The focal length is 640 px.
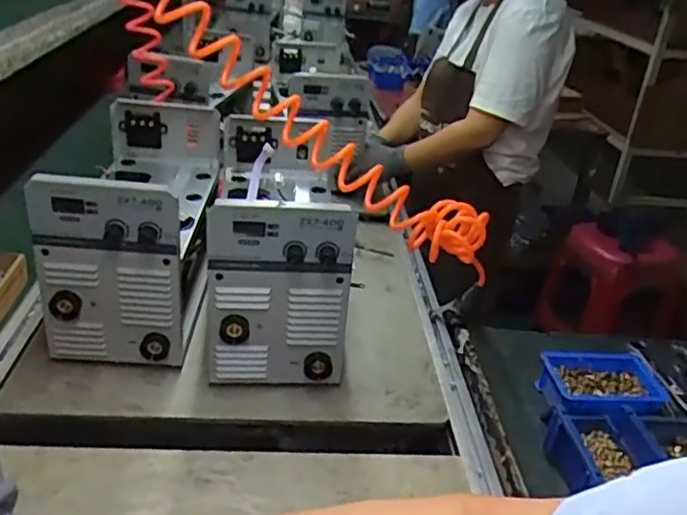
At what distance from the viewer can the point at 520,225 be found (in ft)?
8.981

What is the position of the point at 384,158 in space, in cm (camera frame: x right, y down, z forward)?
(9.6, -23.4, 151.1)

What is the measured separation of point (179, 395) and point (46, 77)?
106.7cm

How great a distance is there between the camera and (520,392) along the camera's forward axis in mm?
918

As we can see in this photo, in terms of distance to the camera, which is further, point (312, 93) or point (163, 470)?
point (312, 93)

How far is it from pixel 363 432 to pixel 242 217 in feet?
1.085

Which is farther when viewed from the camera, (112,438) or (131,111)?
(131,111)

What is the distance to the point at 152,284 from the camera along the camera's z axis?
2.747 ft

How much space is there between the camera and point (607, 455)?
0.784 m

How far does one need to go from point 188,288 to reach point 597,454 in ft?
2.082

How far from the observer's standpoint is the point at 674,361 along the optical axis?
3.332ft

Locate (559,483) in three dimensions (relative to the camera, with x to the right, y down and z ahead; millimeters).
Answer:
(264, 277, 782)

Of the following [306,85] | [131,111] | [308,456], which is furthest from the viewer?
[306,85]

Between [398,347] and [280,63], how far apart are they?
3.452 feet

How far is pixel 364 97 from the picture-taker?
1483 mm

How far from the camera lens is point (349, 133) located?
150.7cm

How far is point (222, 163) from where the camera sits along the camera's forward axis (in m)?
1.138

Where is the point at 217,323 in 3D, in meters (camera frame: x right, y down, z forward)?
(-0.166, 0.087, 0.845)

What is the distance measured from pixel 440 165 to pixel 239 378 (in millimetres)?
816

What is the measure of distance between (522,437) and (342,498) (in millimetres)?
268

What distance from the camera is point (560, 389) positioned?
2.854 ft

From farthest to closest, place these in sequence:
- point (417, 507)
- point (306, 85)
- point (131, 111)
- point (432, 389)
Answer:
point (306, 85) > point (131, 111) > point (432, 389) > point (417, 507)

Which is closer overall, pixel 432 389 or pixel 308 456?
pixel 308 456
